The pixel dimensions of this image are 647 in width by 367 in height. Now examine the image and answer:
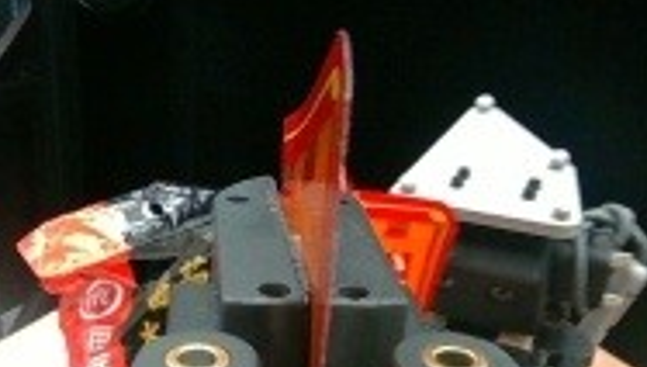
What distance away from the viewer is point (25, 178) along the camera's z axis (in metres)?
1.508

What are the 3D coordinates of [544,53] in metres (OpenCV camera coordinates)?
(0.300, -0.175, 1.110)

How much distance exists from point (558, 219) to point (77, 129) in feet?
4.564

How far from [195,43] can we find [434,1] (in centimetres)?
44.0

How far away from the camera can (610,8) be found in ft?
3.497

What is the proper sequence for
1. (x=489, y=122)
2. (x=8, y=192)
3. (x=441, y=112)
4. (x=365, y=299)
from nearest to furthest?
1. (x=365, y=299)
2. (x=489, y=122)
3. (x=441, y=112)
4. (x=8, y=192)

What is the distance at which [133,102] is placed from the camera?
57.19 inches

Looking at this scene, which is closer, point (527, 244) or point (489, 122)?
point (527, 244)

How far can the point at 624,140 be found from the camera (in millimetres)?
1092

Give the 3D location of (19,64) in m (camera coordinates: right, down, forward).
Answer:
(-0.624, -0.246, 1.506)

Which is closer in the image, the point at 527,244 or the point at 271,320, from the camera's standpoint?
the point at 271,320

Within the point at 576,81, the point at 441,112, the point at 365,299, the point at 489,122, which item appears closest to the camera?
the point at 365,299

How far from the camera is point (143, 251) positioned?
0.390 meters

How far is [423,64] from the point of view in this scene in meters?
1.186

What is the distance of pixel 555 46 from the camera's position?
1103 millimetres

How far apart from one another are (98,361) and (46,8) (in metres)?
1.166

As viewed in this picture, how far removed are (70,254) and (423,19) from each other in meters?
0.897

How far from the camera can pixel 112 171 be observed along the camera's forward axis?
151.2 centimetres

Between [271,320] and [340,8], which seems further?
[340,8]

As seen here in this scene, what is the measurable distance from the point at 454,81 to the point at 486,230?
945mm

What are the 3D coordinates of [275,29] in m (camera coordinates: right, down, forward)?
(-0.085, -0.254, 1.288)

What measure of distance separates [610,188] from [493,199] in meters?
0.932

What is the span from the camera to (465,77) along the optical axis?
1165 millimetres
